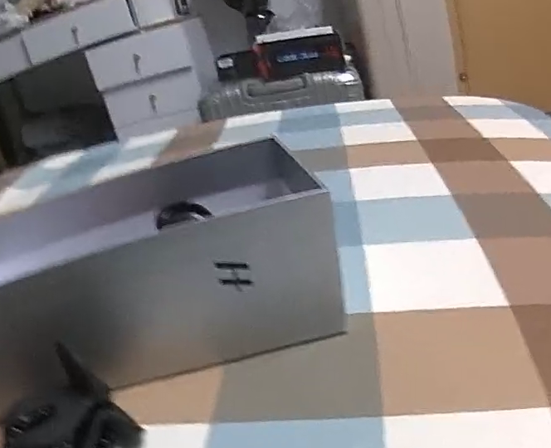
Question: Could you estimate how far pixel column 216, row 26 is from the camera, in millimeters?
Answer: 1928 millimeters, roughly.

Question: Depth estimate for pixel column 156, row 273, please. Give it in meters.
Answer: Around 0.184 meters.

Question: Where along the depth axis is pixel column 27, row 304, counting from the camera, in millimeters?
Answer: Depth: 176 millimeters.

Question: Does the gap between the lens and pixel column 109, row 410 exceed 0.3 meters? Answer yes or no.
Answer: No.

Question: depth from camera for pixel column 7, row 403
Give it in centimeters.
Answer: Around 19.0 centimeters.

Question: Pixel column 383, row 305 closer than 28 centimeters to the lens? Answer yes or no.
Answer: Yes.

